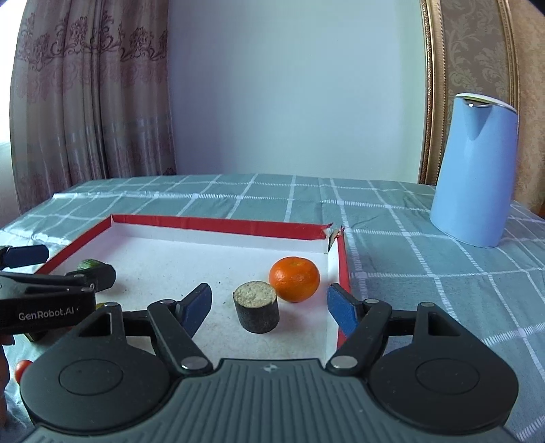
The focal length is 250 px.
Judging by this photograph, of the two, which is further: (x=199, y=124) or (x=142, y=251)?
(x=199, y=124)

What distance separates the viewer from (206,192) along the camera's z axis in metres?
0.50

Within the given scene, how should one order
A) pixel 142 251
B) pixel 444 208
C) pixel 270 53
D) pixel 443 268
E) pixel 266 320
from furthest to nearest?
pixel 270 53 > pixel 444 208 > pixel 142 251 > pixel 443 268 > pixel 266 320

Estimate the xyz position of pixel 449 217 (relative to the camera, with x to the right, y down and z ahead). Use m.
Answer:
(0.287, -0.014, 0.333)

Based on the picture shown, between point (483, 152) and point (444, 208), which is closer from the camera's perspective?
point (483, 152)

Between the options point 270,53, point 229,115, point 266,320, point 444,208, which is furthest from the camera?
point 229,115

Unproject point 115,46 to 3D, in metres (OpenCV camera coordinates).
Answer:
(-0.656, -0.771, 0.731)

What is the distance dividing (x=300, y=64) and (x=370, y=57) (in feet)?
0.95

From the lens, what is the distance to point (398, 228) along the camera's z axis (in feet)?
1.16

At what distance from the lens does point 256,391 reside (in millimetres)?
48

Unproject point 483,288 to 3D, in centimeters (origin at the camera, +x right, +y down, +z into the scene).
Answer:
(25.0, 7.2, 21.3)

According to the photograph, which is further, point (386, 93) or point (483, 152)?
point (386, 93)

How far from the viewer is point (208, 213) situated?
0.41 m

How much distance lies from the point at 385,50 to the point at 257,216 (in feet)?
2.87

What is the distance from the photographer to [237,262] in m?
0.28

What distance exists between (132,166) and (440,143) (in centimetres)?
132.9

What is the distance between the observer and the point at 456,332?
0.06 meters

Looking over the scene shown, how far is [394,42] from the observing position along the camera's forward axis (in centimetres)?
70.0

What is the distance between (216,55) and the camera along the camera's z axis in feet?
3.25

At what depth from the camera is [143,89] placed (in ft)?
3.37

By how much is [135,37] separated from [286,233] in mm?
1287

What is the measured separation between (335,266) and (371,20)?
1.02m

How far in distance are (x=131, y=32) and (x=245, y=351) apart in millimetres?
1409
